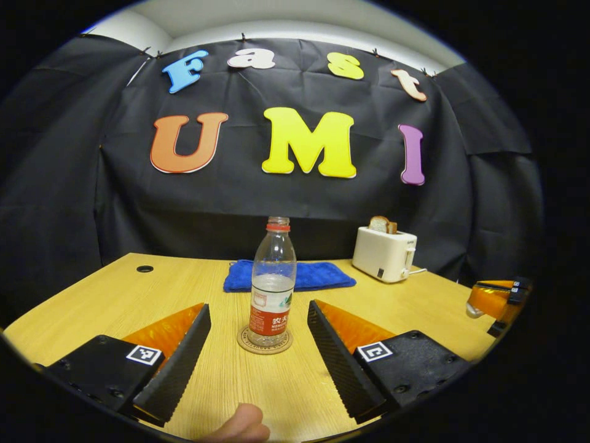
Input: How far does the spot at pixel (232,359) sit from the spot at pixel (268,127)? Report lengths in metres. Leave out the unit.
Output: 0.742
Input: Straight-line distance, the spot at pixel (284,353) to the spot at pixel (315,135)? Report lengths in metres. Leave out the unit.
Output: 0.716
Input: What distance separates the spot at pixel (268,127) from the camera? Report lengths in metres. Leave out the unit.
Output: 0.626
